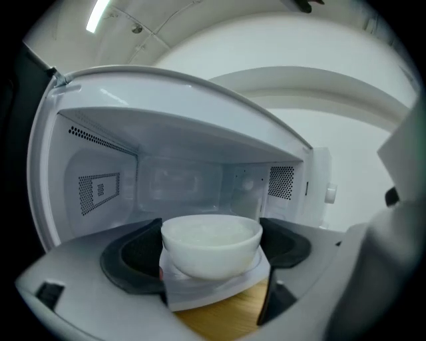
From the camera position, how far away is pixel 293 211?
0.439 feet

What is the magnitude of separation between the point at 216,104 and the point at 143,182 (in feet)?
1.05

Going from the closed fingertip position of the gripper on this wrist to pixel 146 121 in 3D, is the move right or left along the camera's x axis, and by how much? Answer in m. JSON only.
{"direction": "left", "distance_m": 0.059}

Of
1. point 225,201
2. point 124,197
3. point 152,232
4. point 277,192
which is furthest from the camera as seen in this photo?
point 225,201

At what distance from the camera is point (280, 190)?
0.527 feet

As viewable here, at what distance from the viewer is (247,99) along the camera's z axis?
7.2cm

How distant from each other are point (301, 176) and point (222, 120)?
156 mm

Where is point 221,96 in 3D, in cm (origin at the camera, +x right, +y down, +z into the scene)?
(0.6, -5.6, 6.7)

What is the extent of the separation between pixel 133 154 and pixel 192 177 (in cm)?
19.7

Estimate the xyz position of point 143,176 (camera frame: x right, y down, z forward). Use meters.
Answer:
(-0.216, 0.019, 0.277)

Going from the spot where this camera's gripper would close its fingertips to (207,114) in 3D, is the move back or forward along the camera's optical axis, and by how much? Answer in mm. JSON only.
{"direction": "back", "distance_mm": 45}

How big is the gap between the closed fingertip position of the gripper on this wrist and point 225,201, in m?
0.23

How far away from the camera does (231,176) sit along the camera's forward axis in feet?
1.05

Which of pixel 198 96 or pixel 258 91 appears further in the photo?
pixel 258 91

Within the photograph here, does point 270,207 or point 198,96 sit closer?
point 198,96

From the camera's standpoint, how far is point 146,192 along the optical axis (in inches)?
11.16

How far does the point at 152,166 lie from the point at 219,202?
266 millimetres

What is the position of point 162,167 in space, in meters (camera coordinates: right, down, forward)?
(-0.161, -0.006, 0.303)

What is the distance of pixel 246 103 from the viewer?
0.07 meters

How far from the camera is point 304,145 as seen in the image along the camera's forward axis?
0.423 ft

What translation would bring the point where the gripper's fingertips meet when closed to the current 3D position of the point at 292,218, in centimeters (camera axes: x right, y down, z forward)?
(12.7, 2.8, 2.3)

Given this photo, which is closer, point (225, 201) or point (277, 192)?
point (277, 192)

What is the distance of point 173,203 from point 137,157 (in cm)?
18.6

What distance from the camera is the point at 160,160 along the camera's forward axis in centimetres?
29.7

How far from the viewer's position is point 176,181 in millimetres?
324

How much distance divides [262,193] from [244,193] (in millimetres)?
61

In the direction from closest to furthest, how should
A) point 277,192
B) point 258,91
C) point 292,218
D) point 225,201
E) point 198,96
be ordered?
point 198,96
point 292,218
point 277,192
point 225,201
point 258,91
